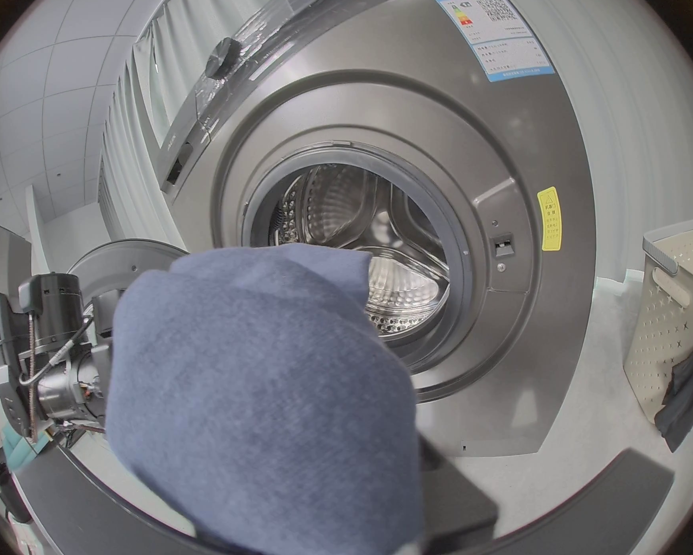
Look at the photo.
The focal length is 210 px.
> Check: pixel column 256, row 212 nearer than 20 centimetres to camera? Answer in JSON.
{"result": false}
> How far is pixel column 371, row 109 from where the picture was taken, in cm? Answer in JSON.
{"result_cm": 16.0}
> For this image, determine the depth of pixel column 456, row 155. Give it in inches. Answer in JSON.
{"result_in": 6.0}
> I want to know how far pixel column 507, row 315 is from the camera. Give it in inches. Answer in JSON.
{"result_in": 7.3}
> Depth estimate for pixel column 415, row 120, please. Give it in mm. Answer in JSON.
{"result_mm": 151}
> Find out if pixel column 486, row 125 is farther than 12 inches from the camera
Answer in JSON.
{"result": false}
